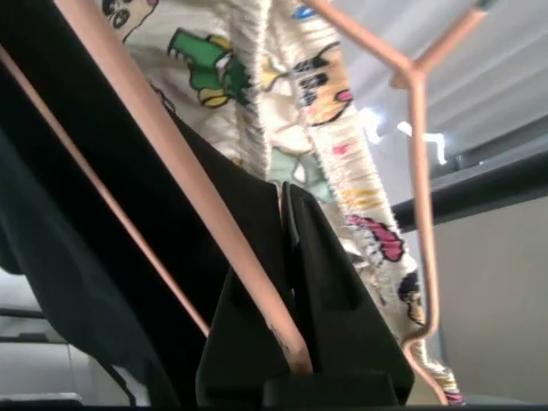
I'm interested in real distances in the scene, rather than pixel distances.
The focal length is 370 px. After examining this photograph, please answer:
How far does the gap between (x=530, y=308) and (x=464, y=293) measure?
225 millimetres

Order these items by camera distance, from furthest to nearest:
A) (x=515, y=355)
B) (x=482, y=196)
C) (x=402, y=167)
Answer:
(x=402, y=167) → (x=515, y=355) → (x=482, y=196)

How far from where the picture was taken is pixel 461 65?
4.144 feet

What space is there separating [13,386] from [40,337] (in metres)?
0.12

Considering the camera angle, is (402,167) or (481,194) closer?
(481,194)

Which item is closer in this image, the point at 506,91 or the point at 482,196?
the point at 482,196

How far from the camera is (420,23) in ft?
3.57

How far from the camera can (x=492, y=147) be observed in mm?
1401

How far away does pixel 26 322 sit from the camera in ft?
2.88

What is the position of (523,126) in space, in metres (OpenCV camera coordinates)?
(0.869, -0.277, 1.322)

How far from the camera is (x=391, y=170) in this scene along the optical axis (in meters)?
1.61

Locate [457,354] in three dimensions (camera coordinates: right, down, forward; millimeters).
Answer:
(671, 546, 1379)

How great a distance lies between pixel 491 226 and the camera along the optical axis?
53.11 inches

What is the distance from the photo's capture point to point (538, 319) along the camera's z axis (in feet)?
3.85

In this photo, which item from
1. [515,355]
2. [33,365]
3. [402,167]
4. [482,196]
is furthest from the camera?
[402,167]

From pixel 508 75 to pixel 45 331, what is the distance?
165.1 centimetres

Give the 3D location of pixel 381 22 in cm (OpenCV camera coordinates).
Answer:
(31.3, -53.3, 107.8)

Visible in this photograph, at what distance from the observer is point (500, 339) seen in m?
1.26

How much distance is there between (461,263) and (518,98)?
0.66 meters

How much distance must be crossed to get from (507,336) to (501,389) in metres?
0.17

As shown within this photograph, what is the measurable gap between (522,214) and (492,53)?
0.54 metres

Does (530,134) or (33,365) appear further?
(530,134)

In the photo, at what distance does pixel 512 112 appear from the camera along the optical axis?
59.14 inches
